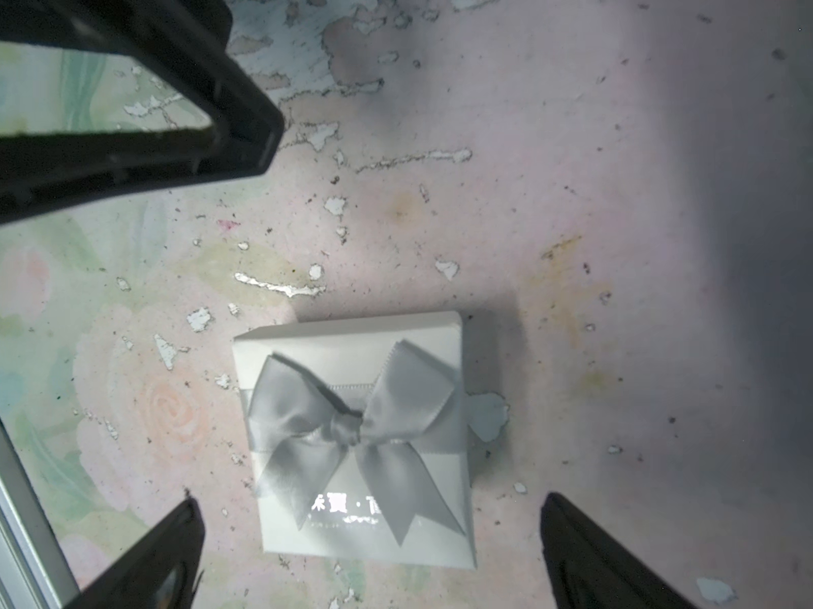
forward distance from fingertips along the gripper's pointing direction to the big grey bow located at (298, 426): 2.0 centimeters
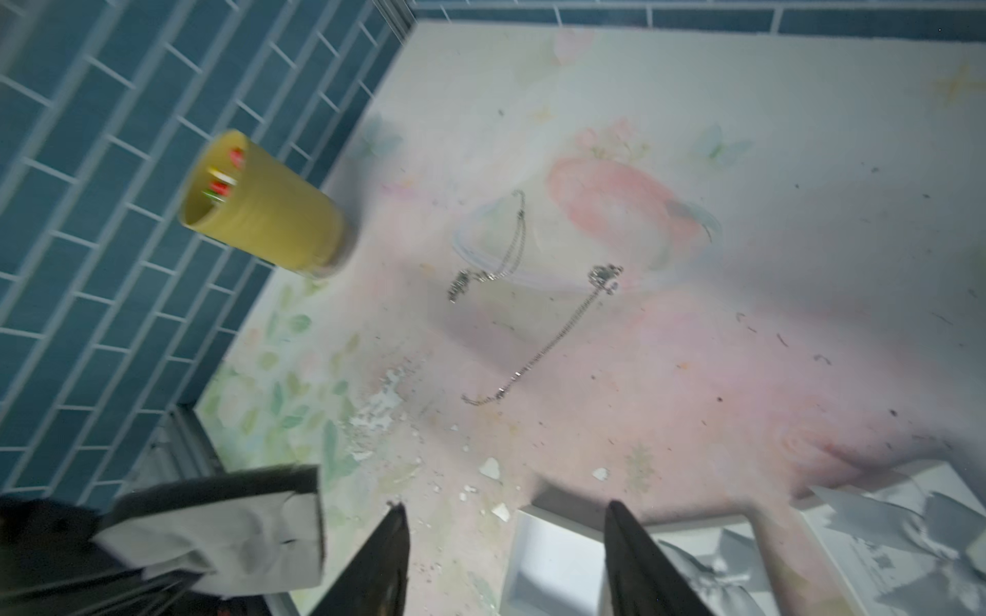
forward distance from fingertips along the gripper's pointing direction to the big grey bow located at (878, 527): 6.8 centimeters
